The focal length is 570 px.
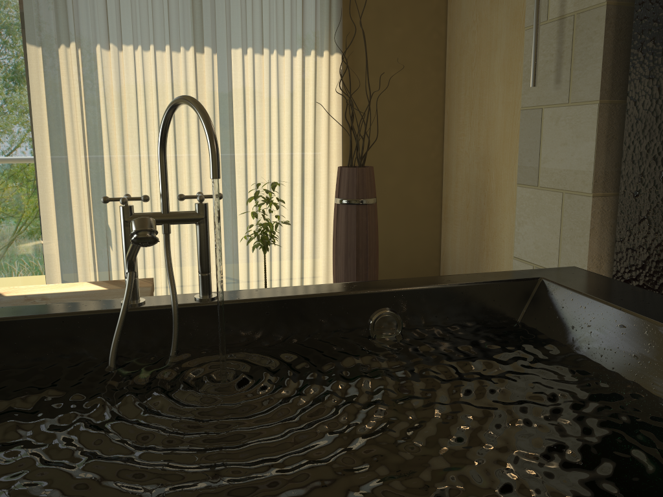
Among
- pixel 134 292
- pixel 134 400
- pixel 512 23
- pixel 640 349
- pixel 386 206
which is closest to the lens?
pixel 134 400

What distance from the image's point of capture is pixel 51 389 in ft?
3.67

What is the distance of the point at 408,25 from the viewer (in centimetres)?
358

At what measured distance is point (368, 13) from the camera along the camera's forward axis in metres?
3.51

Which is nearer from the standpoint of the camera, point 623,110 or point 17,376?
point 17,376

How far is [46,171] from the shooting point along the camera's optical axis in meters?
3.17

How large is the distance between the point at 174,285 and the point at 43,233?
2.31 metres

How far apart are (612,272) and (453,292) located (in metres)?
0.87

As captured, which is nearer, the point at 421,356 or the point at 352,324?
the point at 421,356

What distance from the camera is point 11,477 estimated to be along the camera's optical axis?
0.84 m

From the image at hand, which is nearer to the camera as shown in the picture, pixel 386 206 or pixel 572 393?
pixel 572 393

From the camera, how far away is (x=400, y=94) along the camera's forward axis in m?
3.65

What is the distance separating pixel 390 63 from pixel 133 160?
5.46ft

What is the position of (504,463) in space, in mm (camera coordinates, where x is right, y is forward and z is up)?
(260, 865, -337)

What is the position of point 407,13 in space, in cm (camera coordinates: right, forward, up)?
(47, 357, 141)

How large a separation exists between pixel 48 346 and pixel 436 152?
295 centimetres

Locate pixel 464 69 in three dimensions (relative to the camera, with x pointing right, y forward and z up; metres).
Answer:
(0.80, 3.45, 1.02)

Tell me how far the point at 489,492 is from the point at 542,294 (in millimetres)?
809

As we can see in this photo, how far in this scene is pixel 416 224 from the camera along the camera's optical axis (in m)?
3.82

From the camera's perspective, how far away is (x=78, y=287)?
2.83 meters

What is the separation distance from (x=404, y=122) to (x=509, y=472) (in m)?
3.05

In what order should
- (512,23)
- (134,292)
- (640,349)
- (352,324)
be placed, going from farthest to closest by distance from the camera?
1. (512,23)
2. (352,324)
3. (134,292)
4. (640,349)

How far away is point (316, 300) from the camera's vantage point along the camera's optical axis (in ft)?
4.55
